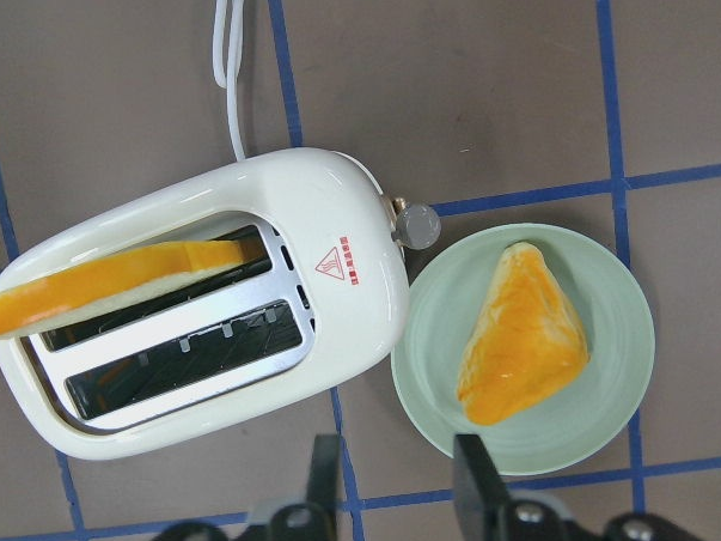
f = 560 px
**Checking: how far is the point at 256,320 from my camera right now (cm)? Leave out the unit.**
30.3

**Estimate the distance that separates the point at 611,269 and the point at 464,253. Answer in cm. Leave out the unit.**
10.9

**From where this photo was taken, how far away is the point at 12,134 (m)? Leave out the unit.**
0.433

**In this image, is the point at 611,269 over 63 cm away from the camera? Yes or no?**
No.

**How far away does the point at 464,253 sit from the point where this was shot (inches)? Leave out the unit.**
16.6

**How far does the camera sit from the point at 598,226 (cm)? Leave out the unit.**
43.0

